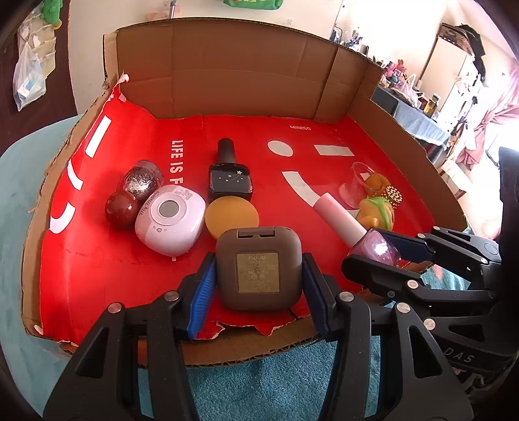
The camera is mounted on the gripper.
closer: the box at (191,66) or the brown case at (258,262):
the brown case
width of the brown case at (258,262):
4.7 cm
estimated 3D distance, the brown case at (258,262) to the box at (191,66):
22.7 cm
